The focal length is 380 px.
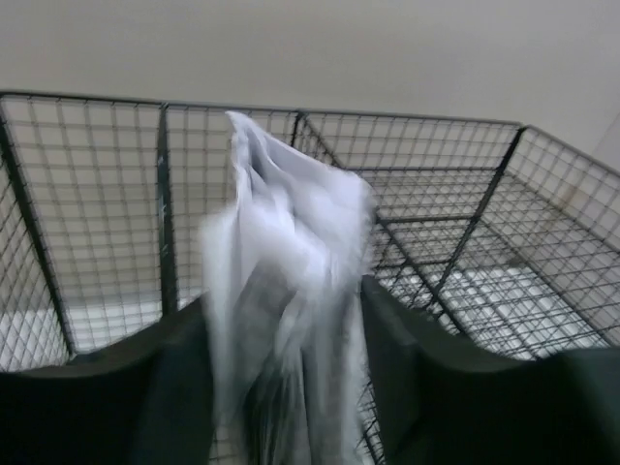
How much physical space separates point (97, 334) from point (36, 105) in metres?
0.215

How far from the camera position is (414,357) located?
3.03 inches

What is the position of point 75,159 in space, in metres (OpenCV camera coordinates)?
(-0.201, -0.064, 0.321)

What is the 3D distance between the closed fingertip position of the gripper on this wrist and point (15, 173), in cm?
20.3

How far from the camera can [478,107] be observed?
0.411 m

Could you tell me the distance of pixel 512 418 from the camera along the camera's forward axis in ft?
0.148

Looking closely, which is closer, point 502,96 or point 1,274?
point 1,274

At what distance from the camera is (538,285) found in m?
0.545

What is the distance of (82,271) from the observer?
378 millimetres

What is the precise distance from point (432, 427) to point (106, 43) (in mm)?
327

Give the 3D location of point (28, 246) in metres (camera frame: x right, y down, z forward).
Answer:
(-0.204, 0.008, 0.272)

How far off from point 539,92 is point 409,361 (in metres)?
0.451

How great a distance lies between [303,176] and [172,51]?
0.228 metres

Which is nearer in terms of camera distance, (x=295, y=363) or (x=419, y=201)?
(x=295, y=363)

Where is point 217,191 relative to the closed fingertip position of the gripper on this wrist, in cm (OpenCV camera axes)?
(-8.7, -6.2, 22.6)

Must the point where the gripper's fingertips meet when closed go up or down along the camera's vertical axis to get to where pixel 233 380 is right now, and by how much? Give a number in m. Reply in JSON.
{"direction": "down", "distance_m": 0.025}

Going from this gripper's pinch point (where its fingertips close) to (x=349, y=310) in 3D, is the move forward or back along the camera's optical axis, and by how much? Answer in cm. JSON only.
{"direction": "back", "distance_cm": 1.8}

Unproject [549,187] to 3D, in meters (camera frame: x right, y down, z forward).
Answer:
(0.334, -0.067, 0.533)

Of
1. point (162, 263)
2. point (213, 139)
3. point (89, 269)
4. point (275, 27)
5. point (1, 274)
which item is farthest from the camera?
point (89, 269)

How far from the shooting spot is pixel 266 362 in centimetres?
11.6

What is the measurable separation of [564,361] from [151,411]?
0.230 feet

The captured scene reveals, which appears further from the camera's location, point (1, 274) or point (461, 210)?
point (461, 210)

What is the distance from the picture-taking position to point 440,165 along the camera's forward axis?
17.37 inches

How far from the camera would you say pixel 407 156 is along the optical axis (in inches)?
16.57

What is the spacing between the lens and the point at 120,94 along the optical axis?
305 millimetres

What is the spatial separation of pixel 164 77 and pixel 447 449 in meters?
0.325

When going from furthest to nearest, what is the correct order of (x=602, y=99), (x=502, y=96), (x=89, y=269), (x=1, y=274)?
1. (x=602, y=99)
2. (x=502, y=96)
3. (x=89, y=269)
4. (x=1, y=274)
